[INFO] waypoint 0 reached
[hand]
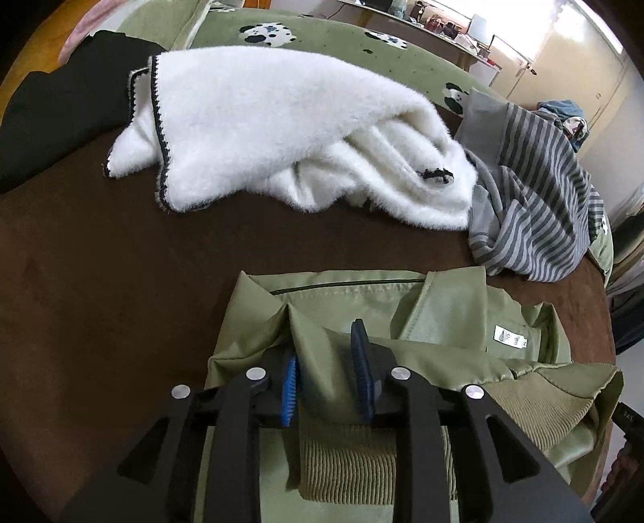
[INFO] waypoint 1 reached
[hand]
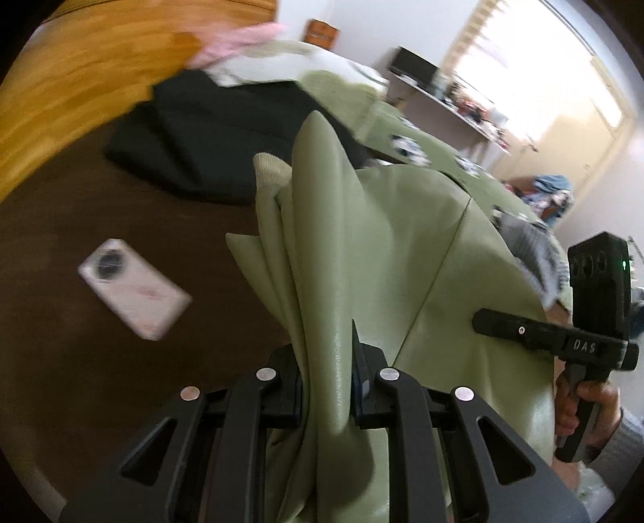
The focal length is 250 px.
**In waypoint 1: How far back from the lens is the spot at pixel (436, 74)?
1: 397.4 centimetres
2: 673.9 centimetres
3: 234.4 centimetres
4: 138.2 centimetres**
4: 138.2 centimetres

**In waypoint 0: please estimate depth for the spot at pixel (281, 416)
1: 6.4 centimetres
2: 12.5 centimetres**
1: 6.4 centimetres

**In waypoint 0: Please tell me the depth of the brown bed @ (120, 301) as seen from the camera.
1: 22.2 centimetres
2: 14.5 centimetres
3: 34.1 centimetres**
2: 14.5 centimetres

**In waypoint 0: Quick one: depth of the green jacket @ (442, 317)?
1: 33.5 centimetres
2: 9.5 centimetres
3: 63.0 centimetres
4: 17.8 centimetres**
4: 17.8 centimetres

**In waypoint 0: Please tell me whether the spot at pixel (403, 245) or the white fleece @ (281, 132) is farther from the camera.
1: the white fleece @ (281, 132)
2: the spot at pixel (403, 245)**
2: the spot at pixel (403, 245)

